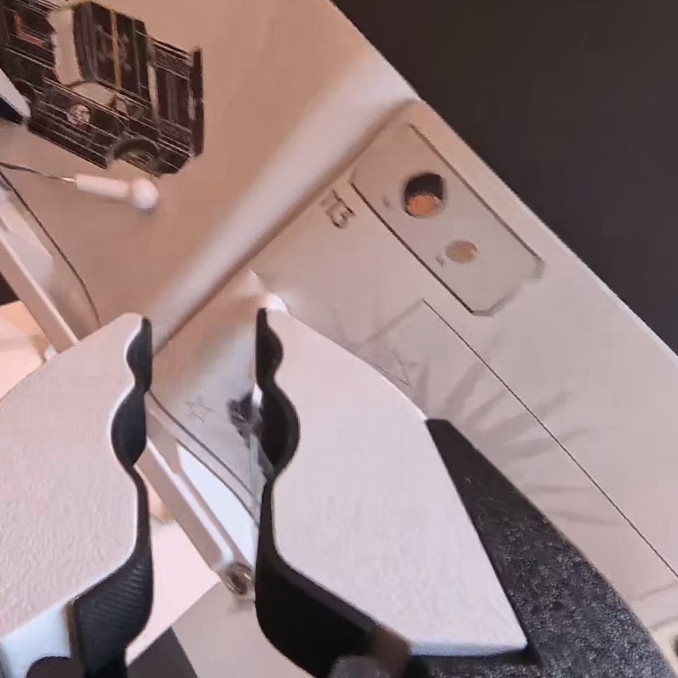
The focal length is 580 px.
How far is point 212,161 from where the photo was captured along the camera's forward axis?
171mm

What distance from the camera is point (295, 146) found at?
16.5cm

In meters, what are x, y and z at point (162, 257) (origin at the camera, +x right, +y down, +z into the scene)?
(-0.057, -0.026, 0.180)

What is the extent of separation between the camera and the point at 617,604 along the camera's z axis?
2.95 inches

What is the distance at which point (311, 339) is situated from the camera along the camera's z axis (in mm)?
117

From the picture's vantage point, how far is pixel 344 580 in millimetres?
70

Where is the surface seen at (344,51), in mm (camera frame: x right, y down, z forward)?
(0, -75, 158)

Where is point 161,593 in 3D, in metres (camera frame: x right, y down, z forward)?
(-0.103, 0.148, 0.321)

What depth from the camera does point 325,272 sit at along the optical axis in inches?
6.83

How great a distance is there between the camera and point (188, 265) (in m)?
0.177

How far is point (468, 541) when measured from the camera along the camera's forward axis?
7.9cm

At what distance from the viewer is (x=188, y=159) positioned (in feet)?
0.569
